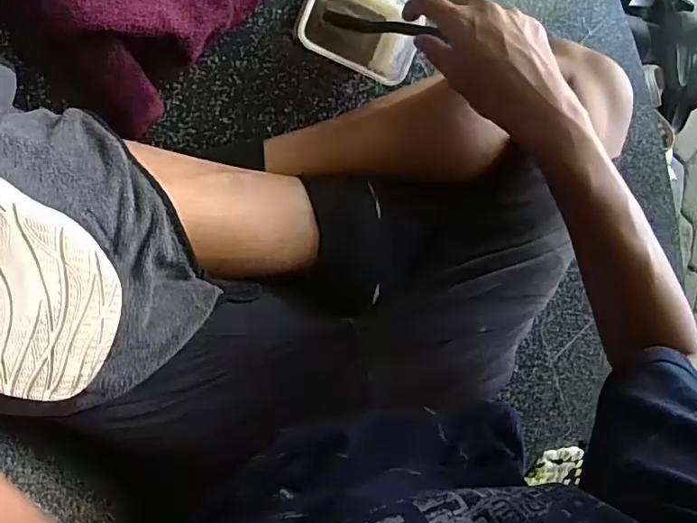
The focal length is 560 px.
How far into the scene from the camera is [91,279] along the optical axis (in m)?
0.279

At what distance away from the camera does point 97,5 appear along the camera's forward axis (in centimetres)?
35.4

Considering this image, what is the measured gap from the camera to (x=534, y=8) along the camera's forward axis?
0.748 m

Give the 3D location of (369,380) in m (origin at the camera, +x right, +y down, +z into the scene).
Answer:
(0.018, 0.093, 0.431)

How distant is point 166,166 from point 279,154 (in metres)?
0.109

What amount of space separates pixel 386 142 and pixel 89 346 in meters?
0.272

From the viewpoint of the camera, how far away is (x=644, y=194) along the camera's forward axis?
0.988 m

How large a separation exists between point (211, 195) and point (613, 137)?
14.43 inches

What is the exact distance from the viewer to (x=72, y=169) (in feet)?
0.986

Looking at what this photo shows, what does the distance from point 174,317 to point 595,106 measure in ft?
1.301

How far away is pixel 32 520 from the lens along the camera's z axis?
315mm

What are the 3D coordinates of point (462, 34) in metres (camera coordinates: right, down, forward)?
(0.088, -0.157, 0.370)

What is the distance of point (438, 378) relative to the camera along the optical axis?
441mm

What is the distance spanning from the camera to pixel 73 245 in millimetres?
263

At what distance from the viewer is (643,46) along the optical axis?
0.933m

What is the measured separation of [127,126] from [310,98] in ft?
0.561

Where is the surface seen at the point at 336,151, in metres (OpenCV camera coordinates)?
(-0.008, -0.087, 0.441)
